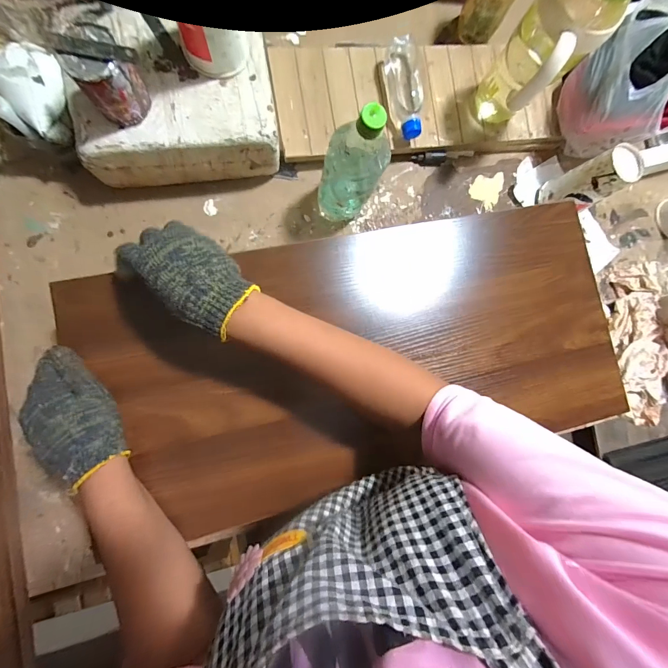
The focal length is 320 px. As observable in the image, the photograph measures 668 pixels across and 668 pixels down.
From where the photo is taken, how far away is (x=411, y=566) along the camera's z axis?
204 mm

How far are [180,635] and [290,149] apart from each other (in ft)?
2.023

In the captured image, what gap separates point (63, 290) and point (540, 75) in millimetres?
649

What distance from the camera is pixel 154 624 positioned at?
29.4 cm

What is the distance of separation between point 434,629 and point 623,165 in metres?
0.667

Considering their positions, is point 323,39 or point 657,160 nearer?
point 323,39

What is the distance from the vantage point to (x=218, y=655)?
0.700 feet

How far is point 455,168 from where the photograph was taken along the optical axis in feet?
1.951

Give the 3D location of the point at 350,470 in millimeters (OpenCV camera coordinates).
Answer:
(21, 175, 410)

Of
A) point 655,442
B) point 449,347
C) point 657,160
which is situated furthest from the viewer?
point 655,442

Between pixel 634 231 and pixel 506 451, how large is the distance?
0.706 metres

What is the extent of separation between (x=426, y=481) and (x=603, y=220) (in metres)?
0.696

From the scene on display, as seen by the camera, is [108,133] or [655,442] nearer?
[108,133]

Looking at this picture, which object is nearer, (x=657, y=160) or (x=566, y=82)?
(x=566, y=82)

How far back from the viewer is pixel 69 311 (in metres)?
0.366

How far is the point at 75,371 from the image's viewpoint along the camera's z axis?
34.3cm

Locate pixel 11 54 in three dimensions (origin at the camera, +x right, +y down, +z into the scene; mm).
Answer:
(-390, -337, 387)

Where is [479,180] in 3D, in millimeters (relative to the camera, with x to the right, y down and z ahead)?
(272, -287, 601)

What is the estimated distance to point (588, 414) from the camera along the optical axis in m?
0.438

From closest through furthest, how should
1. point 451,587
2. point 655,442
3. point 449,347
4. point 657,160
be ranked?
point 451,587 < point 449,347 < point 657,160 < point 655,442

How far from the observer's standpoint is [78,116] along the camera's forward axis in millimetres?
403

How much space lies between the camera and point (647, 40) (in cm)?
45.4

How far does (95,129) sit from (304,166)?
290 mm
